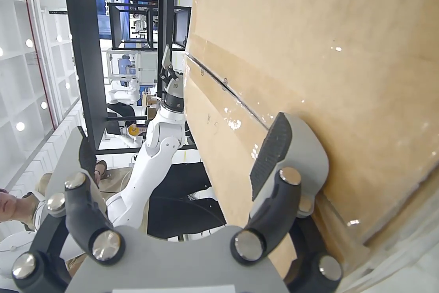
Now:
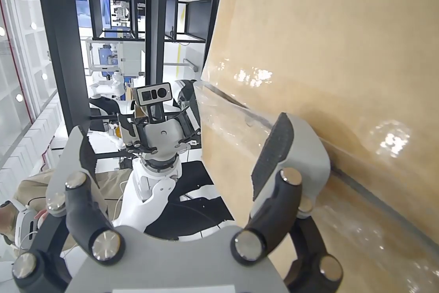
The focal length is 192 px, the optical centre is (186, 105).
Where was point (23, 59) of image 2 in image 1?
[49, 68]
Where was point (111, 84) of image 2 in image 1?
[127, 90]
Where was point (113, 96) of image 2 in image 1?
[129, 103]
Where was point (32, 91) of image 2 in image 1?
[56, 99]
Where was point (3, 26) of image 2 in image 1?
[31, 38]
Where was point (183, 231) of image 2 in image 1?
[190, 229]
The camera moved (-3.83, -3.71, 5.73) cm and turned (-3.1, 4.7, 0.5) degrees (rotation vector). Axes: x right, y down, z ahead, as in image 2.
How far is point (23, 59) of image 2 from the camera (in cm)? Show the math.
In image 1: (49, 68)
Lens distortion: too large to triangulate
Depth by eye: about 424.5 cm
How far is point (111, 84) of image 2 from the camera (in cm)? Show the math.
In image 1: (127, 90)
Lens distortion: small
With the camera's turn undone = (127, 90) rotated by (3.1, -4.7, -0.5) degrees = (109, 79)
Disparity in y = 79 - 84 = -5 px, too small to triangulate
Depth by eye: about 157.8 cm
